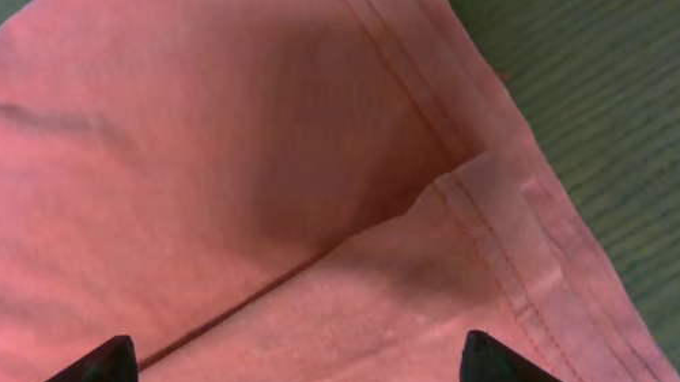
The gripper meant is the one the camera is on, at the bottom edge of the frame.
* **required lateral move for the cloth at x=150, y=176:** left
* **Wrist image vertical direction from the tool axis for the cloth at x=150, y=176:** up
